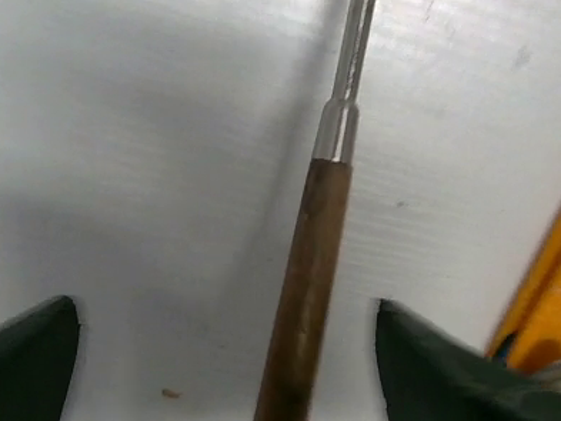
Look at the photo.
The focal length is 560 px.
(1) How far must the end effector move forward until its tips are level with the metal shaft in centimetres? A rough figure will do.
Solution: 4 centimeters
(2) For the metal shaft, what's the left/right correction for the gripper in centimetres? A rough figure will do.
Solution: 3 centimeters right
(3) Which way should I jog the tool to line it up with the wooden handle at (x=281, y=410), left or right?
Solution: right
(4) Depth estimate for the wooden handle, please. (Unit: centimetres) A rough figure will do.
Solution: 13 centimeters
